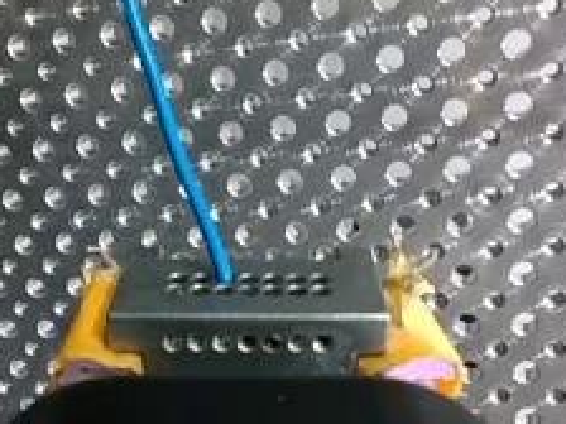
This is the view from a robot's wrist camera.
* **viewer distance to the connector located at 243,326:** 12.1 cm.
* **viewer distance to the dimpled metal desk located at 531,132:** 26.1 cm.
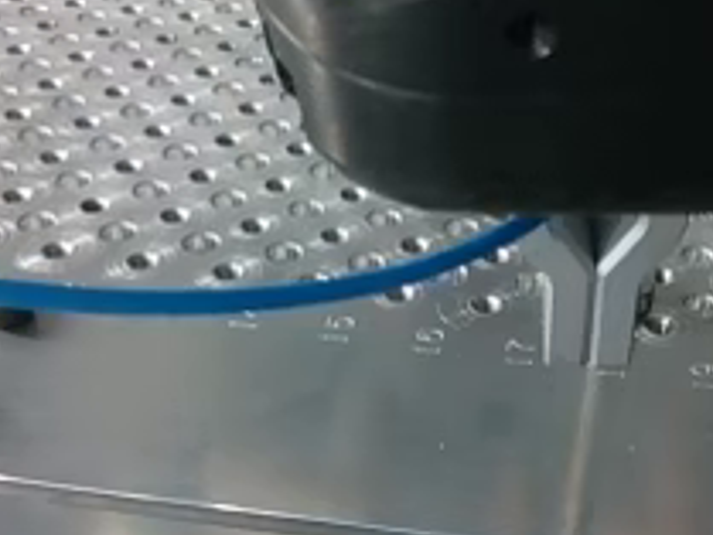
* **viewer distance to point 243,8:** 37.5 cm.
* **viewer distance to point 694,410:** 20.3 cm.
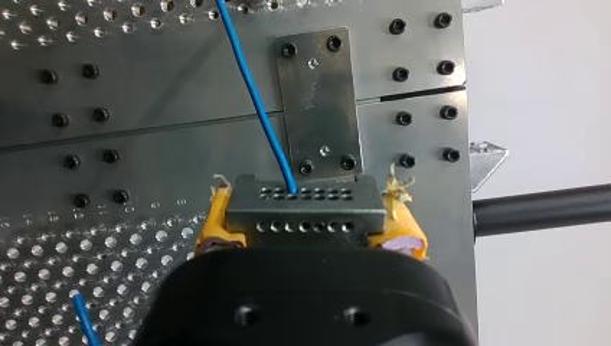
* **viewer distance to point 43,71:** 30.6 cm.
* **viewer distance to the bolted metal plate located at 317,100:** 30.0 cm.
